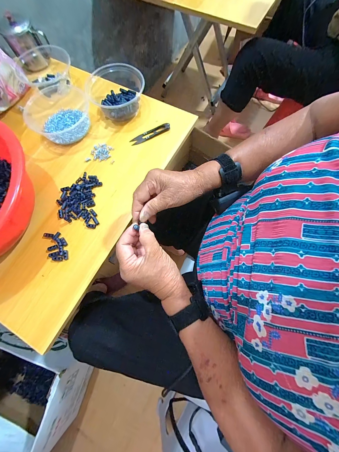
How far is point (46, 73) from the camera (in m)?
0.46
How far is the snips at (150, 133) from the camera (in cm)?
43.9
